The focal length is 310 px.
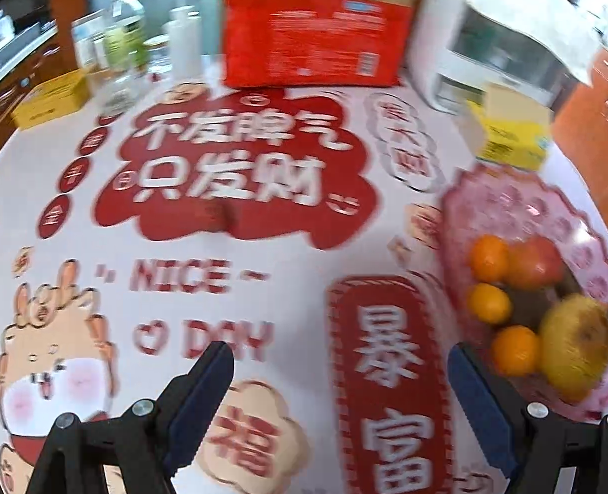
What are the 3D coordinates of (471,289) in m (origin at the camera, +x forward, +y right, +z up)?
(0.230, 0.141, -0.035)

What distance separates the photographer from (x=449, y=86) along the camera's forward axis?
0.395m

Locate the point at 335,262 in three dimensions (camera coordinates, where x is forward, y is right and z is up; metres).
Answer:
(0.275, 0.029, -0.014)

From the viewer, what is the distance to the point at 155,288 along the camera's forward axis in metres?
0.248

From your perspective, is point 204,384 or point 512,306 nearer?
point 204,384

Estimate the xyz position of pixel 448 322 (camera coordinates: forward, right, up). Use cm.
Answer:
(25.0, 13.0, -6.8)

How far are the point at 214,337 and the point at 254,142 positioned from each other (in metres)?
0.235

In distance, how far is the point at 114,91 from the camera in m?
0.368

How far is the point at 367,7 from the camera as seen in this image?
0.334 metres

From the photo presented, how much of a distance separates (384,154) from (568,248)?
26.1 cm

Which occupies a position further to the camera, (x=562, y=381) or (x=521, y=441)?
(x=562, y=381)

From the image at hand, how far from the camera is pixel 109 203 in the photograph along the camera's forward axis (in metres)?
0.295

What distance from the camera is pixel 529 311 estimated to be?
0.671ft

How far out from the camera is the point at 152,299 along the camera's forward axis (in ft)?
0.795

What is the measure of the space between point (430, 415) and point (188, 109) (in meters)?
0.467

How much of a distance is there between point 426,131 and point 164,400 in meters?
0.450

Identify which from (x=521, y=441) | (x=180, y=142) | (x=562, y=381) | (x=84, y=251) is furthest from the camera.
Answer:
(x=180, y=142)

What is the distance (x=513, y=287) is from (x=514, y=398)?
8.21 inches

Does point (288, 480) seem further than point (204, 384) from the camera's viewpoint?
Yes

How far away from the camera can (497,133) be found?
0.347m

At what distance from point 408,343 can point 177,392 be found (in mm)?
205

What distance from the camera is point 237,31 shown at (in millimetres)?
342

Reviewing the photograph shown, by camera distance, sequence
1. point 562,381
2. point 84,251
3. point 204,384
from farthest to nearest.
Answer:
point 84,251, point 562,381, point 204,384
